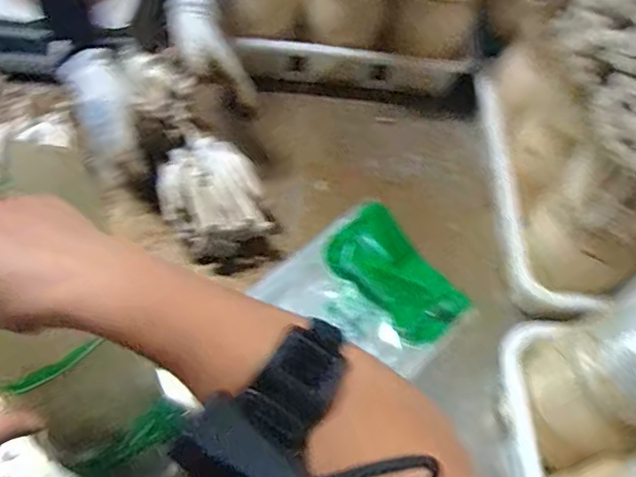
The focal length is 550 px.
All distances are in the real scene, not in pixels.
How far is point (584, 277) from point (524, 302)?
0.252 feet

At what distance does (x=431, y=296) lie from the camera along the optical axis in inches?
29.27

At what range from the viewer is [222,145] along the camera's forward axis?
79.3 centimetres

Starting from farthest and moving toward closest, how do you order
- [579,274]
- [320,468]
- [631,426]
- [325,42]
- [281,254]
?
[325,42], [281,254], [579,274], [631,426], [320,468]

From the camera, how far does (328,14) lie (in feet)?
2.90

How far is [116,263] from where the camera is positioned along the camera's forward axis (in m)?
0.27

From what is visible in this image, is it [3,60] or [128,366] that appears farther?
[3,60]

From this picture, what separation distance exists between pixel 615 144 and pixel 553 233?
18.6 centimetres

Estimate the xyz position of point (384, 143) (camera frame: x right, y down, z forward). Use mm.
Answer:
(112, -161, 936)

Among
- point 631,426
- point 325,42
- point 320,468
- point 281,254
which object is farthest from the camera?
point 325,42

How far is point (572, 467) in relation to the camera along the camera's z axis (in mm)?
564

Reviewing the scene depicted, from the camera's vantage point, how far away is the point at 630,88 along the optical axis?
57.5 centimetres

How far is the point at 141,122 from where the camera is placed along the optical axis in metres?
0.77

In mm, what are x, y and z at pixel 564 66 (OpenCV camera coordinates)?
(273, -191, 623)

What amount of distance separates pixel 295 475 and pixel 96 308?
12.3 cm

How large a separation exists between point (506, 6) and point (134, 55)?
57.0 centimetres

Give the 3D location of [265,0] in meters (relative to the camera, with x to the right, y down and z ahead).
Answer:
(-0.081, -0.367, 0.846)

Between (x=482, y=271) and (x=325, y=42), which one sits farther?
(x=325, y=42)

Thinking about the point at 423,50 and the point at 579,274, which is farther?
the point at 423,50

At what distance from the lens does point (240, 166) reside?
79.1cm

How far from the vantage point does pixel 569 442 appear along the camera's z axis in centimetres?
56.3

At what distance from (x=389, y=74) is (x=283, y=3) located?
0.22 metres

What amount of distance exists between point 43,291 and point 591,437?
507mm
